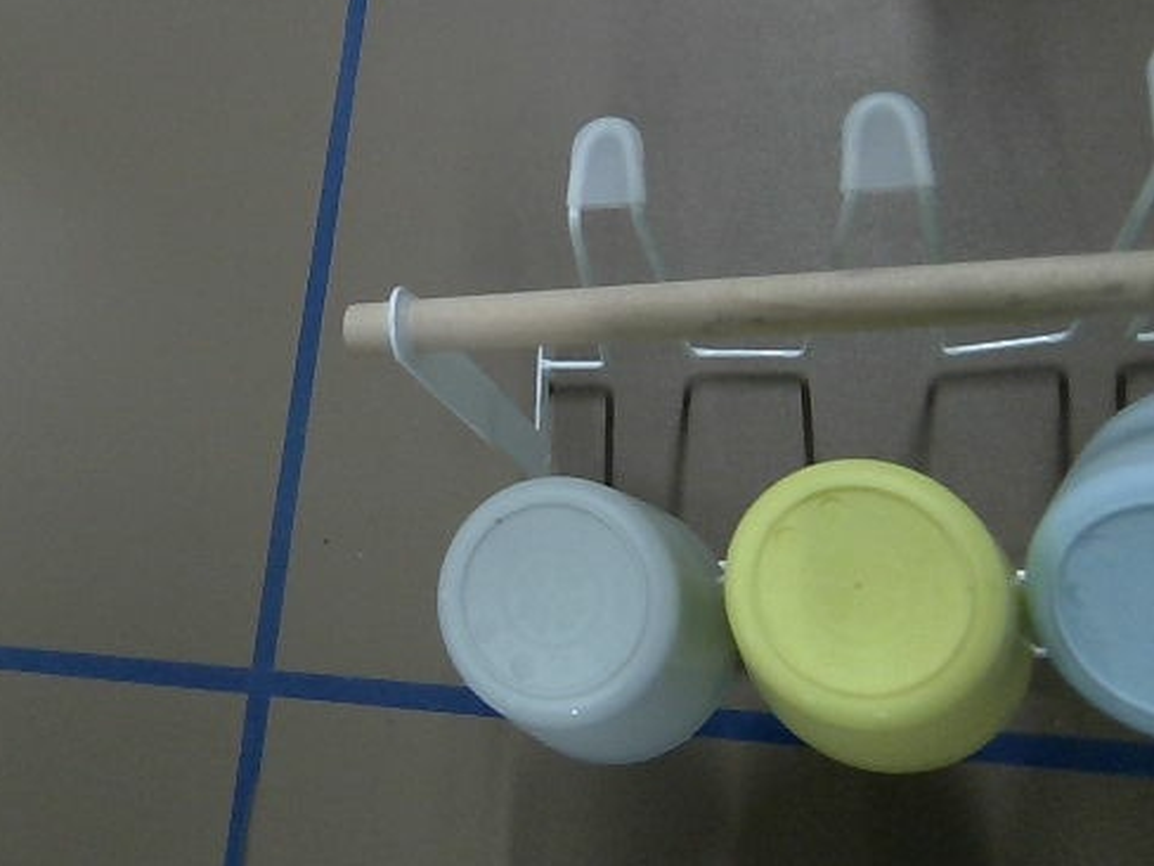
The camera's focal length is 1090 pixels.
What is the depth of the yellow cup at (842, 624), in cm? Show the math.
Actual span ≈ 5.6 cm
Edge pixels: (742, 650), (1012, 582)
Span in the image = √((1012 − 742)² + (650 − 582)²) = 278 px
Distance = focal length × actual span / span in the image = 1090 × 5.6 / 278 = 22.0 cm
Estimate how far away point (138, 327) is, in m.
0.51
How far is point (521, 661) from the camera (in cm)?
24.7
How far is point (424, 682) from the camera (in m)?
0.41
